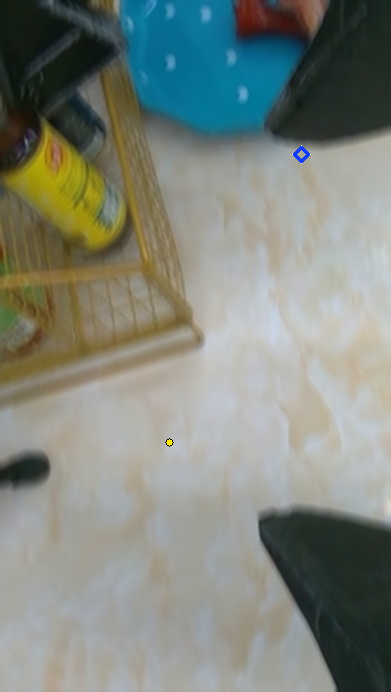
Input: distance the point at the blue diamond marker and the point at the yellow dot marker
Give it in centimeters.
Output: 20.7 centimetres
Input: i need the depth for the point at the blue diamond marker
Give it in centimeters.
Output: 43.7 centimetres
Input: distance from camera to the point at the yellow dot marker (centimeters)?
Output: 40.7 centimetres
